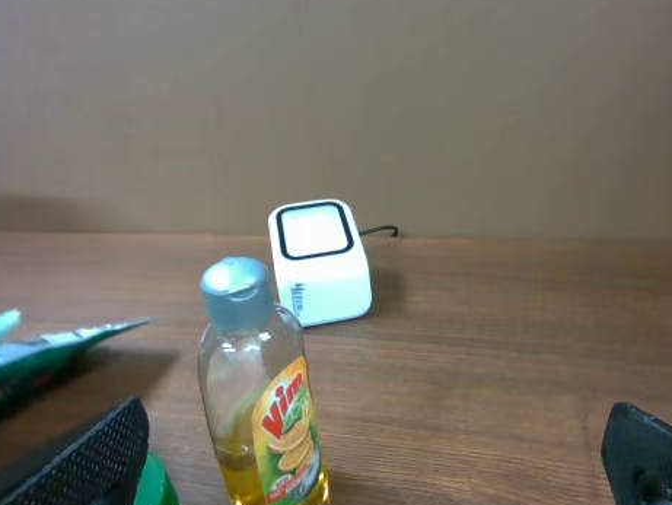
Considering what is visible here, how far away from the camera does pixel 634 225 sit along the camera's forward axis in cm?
55.0

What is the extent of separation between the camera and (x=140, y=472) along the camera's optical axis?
97 millimetres

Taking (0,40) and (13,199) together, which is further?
(13,199)

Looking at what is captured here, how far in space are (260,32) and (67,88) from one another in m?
0.299

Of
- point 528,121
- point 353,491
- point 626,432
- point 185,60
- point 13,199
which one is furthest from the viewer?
point 13,199

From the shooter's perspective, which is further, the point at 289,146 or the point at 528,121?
the point at 289,146

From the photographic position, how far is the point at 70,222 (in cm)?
78.6

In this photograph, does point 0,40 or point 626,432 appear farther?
point 0,40

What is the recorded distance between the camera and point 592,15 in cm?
46.7

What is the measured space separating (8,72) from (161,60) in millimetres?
242

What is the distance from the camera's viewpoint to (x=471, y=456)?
307 millimetres

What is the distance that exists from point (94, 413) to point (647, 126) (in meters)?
0.613

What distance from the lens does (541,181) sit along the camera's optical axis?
1.827ft

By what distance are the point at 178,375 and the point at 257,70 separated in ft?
1.231

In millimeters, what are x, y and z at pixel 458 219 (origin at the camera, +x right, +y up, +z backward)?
(161, 43, -609)

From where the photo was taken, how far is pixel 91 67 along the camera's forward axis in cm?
65.4

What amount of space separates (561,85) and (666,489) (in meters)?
0.526

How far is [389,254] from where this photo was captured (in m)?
0.591

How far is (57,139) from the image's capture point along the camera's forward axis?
2.365 ft

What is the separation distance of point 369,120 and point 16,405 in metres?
0.454

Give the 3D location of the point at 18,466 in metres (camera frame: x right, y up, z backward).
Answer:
(-0.044, -0.030, -0.070)

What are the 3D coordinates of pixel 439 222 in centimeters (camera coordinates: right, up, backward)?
(13.8, 4.0, -61.8)

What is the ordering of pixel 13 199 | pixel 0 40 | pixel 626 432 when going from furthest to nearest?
1. pixel 13 199
2. pixel 0 40
3. pixel 626 432
